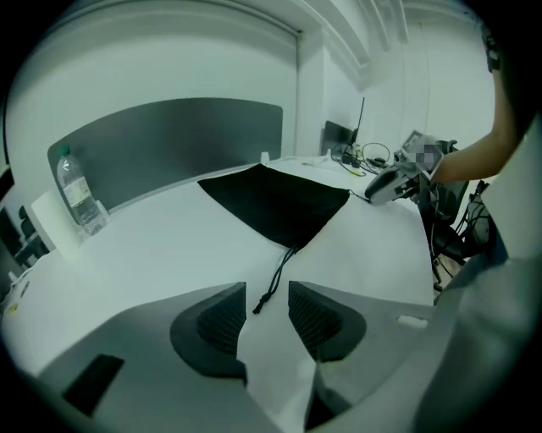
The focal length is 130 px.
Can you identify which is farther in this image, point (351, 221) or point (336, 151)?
point (336, 151)

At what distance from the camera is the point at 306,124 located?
0.826 meters

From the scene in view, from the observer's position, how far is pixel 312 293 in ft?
0.268

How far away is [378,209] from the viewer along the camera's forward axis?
258mm

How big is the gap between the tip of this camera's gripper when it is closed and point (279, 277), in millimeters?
24

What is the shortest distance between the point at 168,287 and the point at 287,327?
0.132 metres

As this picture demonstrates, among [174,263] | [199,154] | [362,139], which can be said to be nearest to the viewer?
[174,263]

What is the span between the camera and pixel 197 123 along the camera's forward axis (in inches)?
11.52

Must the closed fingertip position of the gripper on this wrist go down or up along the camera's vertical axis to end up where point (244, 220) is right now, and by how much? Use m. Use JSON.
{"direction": "up", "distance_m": 0.049}

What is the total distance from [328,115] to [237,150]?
32.30 inches

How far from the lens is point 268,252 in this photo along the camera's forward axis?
16.0 cm

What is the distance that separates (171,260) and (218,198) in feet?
0.536

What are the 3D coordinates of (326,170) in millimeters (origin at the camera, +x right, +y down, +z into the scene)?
(238, -206, 513)

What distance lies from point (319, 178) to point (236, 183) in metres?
0.270

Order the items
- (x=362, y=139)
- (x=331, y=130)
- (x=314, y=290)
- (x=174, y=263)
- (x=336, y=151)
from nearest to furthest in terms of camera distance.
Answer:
1. (x=314, y=290)
2. (x=174, y=263)
3. (x=331, y=130)
4. (x=336, y=151)
5. (x=362, y=139)

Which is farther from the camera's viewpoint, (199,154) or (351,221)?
(199,154)

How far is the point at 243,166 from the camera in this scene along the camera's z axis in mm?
471

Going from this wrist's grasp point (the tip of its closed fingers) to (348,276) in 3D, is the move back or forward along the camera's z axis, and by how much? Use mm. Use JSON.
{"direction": "forward", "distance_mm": 20}

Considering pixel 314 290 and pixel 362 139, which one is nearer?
pixel 314 290

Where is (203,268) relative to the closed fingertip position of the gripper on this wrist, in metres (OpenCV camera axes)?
(-0.089, 0.007, 0.027)

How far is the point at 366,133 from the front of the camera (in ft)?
3.734

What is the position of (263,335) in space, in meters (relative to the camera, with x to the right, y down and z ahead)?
(-0.007, 0.099, 0.086)

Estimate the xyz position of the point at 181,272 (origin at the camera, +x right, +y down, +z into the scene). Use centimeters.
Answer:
(-10.8, 6.6, 12.9)

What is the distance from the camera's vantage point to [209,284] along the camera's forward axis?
0.122 metres

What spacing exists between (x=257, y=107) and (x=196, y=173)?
0.323 m

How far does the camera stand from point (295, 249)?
0.163 m

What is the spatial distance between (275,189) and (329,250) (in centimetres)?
18.9
